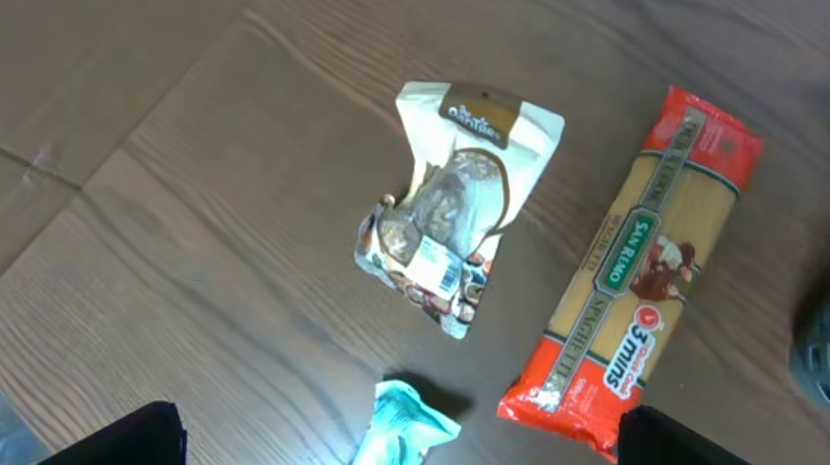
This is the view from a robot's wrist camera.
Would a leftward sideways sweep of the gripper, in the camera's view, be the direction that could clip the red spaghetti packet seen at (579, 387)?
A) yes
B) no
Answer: B
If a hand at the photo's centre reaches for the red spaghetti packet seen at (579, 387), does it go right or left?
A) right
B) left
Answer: A
